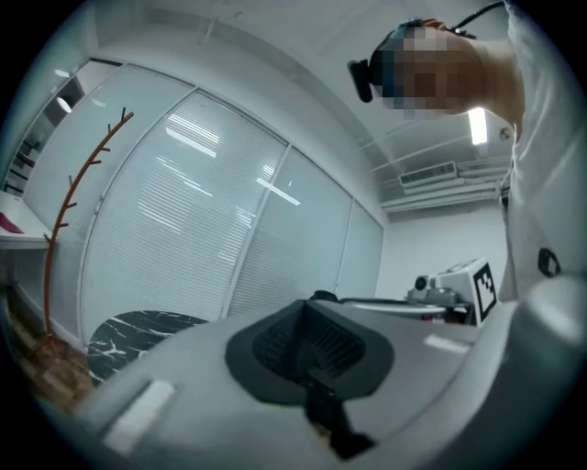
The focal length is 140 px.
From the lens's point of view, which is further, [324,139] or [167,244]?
[324,139]

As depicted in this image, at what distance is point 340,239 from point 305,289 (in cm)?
74.3

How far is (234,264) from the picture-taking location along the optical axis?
96.7cm

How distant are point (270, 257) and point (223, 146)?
1009mm

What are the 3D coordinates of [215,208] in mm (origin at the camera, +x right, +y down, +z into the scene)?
(-582, -184, 916)

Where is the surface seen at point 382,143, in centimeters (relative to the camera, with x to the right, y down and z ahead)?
(140.8, -147.3, 179.6)

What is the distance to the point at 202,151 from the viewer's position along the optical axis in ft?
2.805

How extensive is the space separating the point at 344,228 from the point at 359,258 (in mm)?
554

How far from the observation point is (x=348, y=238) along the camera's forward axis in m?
1.747

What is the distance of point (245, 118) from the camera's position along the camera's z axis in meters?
1.057

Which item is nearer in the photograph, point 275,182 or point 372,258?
point 275,182

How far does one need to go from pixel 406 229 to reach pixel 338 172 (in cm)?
175.2

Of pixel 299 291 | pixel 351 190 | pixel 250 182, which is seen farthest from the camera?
pixel 351 190

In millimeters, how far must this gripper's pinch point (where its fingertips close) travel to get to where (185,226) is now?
1024

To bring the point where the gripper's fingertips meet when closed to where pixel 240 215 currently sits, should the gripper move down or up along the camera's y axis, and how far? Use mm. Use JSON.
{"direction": "up", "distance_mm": 199}

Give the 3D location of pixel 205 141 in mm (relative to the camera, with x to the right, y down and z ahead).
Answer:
(-719, -738, 868)

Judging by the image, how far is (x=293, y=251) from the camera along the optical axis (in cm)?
125.4

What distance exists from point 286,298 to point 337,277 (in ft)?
2.337

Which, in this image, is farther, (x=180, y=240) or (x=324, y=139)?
(x=324, y=139)

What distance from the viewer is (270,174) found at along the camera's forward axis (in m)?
1.177

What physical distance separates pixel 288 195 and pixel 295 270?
70.6 cm

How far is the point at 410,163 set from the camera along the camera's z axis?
194.0cm

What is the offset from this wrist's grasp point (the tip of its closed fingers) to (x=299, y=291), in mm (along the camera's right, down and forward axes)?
(24, 493, 1152)

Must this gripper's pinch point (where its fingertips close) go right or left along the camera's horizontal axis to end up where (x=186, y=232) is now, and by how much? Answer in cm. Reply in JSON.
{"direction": "left", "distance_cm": 74.8}

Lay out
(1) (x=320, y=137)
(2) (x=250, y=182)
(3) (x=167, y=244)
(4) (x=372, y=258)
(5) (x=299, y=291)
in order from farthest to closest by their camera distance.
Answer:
(4) (x=372, y=258)
(1) (x=320, y=137)
(5) (x=299, y=291)
(2) (x=250, y=182)
(3) (x=167, y=244)

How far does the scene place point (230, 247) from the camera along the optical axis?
0.963 m

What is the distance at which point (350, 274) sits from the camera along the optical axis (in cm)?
172.8
